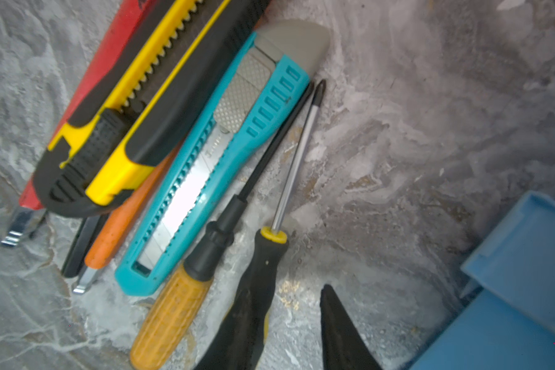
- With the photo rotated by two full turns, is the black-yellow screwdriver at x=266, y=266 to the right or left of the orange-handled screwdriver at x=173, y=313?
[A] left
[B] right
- [B] right
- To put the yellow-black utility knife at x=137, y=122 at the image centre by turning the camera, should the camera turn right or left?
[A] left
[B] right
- [A] left
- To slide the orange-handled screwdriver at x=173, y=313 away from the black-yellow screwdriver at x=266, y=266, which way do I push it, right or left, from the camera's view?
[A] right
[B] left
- [B] left
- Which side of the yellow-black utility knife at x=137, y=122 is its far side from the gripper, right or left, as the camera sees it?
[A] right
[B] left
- [B] left
